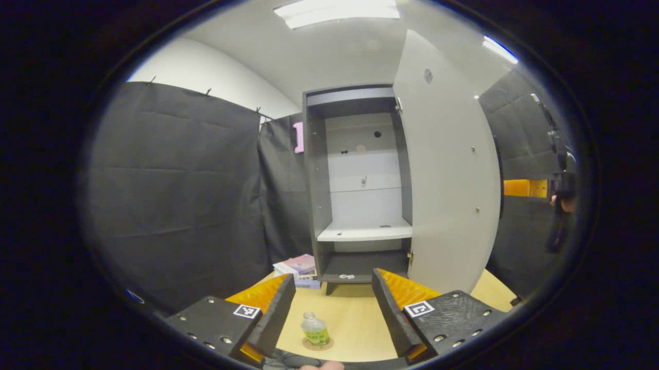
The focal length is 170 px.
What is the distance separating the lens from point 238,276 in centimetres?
92.1

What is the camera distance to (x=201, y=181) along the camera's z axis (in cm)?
83.2

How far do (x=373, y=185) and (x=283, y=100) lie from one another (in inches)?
92.82

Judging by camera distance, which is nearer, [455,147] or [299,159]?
[455,147]

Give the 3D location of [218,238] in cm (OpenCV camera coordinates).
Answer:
(-74.3, 39.3, 88.7)

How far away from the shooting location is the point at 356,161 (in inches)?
32.66

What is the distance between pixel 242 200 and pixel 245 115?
0.86 m

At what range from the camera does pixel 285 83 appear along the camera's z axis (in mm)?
2057

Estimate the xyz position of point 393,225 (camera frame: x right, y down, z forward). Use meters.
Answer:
(0.276, 0.183, 0.640)

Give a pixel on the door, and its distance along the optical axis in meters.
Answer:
[443, 174], 0.290 meters

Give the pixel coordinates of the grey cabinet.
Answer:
[360, 185]

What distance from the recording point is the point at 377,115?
800 millimetres

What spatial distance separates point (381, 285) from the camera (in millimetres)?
106

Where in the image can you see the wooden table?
(355, 318)

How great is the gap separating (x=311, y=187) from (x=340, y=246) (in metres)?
0.47

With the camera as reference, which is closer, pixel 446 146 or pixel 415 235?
pixel 446 146

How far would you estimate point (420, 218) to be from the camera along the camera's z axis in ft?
1.42

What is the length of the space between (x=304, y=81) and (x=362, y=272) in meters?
2.77

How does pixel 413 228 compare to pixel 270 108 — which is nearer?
pixel 413 228

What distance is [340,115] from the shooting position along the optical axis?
2.691 feet

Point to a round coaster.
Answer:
(329, 343)
